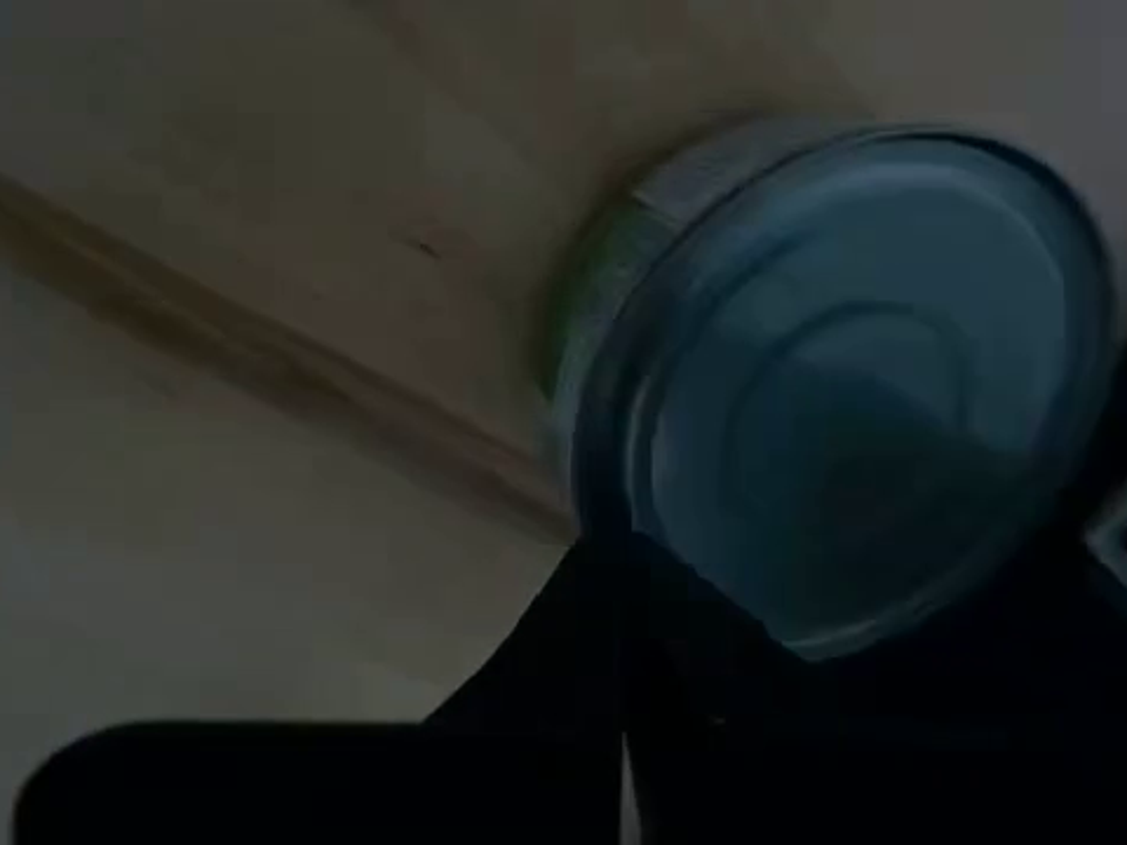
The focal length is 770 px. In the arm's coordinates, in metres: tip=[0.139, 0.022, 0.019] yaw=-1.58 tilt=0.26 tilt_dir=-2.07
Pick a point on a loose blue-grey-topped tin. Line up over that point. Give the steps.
Loose blue-grey-topped tin: pixel (855, 390)
Going straight down, the gripper lands at: (569, 460)
Error right in the image ≈ 0.035 m
Error up in the image ≈ 0.021 m
Image right, in the arm's axes = (cos(yaw), sin(yaw)) = (cos(-1.58), sin(-1.58)) = (-0.009, -1.000)
Image up, in the arm's axes = (-sin(yaw), cos(yaw)) = (1.000, -0.009)
Move = error right × image right + error up × image up = 0.035 × (-0.009, -1.000) + 0.021 × (1.000, -0.009) = (0.021, -0.035) m
New position = tip + move = (0.139, 0.022) + (0.021, -0.035) = (0.160, -0.013) m
Distance to move = √(0.021² + (-0.035)²) = 0.041 m
Lined up already (within 0.02 m)? 0.041 ≥ 0.02, so no
